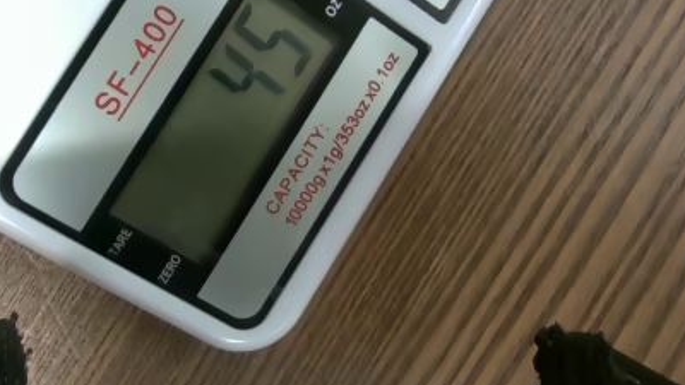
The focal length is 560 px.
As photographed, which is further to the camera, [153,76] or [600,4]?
[600,4]

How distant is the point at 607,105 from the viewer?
139 millimetres

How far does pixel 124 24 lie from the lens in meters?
0.095

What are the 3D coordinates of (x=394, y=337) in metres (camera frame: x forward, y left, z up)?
(0.133, -0.012, -0.034)

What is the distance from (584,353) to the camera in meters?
0.093

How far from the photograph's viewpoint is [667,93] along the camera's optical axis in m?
0.142

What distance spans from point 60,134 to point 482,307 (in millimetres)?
100

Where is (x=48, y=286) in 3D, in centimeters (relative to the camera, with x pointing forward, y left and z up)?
(11.8, 6.4, -2.1)

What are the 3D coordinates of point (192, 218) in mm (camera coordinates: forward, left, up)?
(104, 29, -5)

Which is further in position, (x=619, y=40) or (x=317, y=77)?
(x=619, y=40)

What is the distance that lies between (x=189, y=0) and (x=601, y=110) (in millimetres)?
100

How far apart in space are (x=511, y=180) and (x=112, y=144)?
0.090 metres

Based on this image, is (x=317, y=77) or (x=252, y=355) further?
(x=252, y=355)

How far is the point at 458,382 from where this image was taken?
13.7 cm

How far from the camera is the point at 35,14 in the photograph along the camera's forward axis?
0.091 metres

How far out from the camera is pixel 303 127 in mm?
108

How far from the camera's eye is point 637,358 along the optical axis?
14.5cm

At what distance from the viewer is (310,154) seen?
10.9 cm

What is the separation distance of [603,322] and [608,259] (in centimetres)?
1.6

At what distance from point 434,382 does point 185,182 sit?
0.251ft
